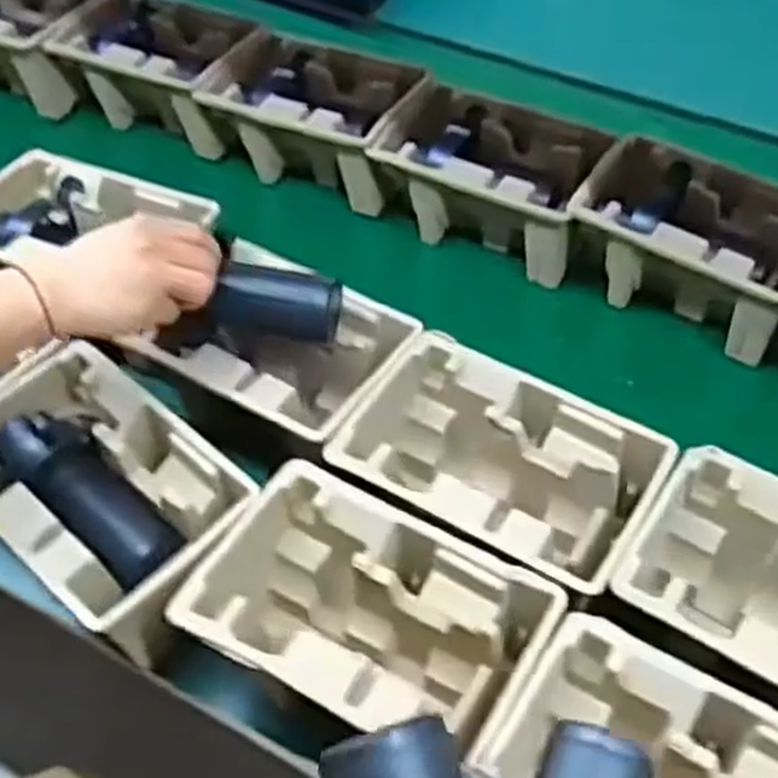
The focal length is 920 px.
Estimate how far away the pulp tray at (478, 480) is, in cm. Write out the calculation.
Endpoints: (375, 384), (640, 523)
Physical size ≈ 23.0 cm
Size in pixels = √((640 - 375)² + (523 - 384)²) = 299 px
Distance from the camera = focal length × physical size / size in pixels = 920 × 23.0 / 299 = 70.8 cm
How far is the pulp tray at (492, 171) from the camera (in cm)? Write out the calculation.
Endpoints: (368, 149), (570, 224)
Physical size ≈ 22.1 cm
Size in pixels = √((570 - 368)² + (224 - 149)²) = 215 px
Distance from the camera = focal length × physical size / size in pixels = 920 × 22.1 / 215 = 94.6 cm
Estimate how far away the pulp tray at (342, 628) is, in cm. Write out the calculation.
Endpoints: (220, 540), (519, 689)
Physical size ≈ 22.8 cm
Size in pixels = √((519 - 220)² + (689 - 540)²) = 334 px
Distance from the camera = focal length × physical size / size in pixels = 920 × 22.8 / 334 = 62.8 cm
